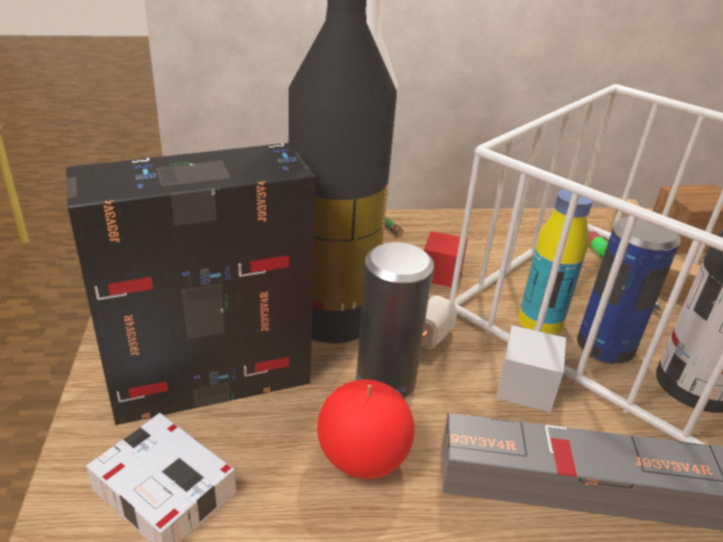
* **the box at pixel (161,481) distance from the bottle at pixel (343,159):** 275 millimeters
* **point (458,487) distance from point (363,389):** 101 millimeters
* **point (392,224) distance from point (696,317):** 351 millimeters
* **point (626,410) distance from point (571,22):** 733 millimeters
